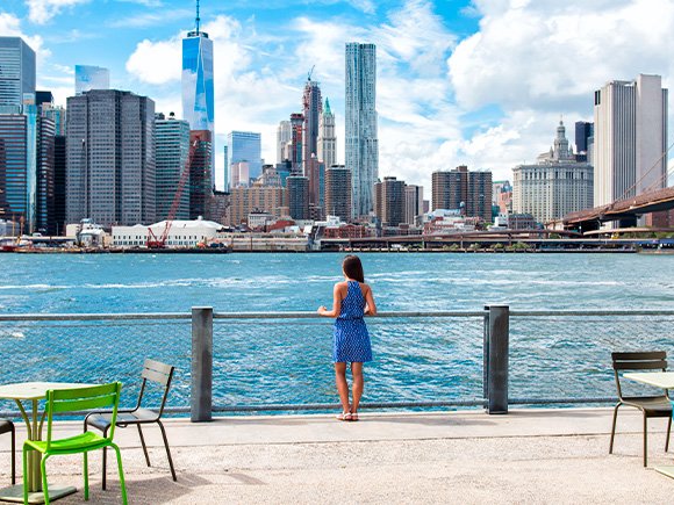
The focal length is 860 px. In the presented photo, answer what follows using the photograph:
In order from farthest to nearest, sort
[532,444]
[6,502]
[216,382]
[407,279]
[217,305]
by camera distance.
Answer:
[407,279] → [217,305] → [216,382] → [532,444] → [6,502]

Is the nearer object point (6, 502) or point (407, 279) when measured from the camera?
point (6, 502)

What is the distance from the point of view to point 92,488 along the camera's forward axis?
546cm

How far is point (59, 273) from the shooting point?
258ft

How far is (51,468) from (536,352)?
54.3 ft

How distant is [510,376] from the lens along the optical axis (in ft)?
57.0

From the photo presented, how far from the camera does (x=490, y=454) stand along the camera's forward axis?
20.7ft

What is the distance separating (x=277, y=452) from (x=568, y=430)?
2.45 meters

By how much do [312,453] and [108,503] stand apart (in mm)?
1676

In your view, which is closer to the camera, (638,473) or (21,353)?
(638,473)

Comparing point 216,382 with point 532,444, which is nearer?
point 532,444

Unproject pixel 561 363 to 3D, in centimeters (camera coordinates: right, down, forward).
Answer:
(508, 252, 1940)

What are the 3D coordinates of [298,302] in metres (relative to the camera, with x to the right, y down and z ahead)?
(-1.89, 2.43, 41.61)

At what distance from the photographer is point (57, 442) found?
4921 mm

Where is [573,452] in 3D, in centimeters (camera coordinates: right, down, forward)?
(176, 149, 641)

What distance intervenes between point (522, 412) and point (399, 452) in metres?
1.92

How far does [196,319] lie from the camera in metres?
7.19

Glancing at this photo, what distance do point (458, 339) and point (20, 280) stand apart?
50340 millimetres

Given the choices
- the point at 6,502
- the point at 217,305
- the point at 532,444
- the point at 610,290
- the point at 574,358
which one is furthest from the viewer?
the point at 610,290

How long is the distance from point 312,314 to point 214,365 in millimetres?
11207

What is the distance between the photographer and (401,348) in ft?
71.9

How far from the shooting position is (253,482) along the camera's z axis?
18.3ft

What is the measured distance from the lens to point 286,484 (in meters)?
5.54
